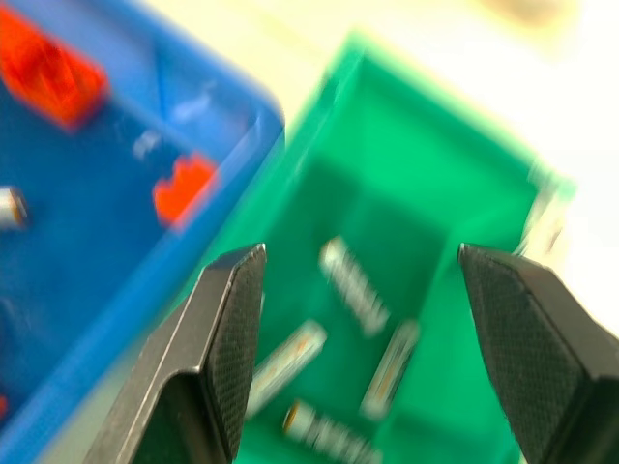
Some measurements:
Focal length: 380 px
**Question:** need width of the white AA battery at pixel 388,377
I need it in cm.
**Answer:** about 1.3 cm

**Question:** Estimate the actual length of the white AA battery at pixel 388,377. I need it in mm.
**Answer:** about 56 mm

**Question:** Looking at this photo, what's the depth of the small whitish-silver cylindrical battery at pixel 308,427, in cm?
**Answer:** about 18.2 cm

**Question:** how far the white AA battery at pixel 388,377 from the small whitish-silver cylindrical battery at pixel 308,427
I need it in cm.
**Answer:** about 4.9 cm

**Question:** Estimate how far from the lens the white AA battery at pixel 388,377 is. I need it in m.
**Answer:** about 0.200 m

